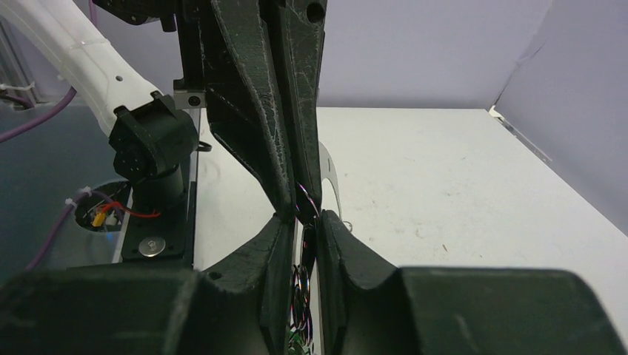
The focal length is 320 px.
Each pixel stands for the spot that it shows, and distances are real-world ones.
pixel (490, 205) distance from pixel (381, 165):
0.20 m
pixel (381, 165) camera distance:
0.59 m
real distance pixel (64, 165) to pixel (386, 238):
0.49 m
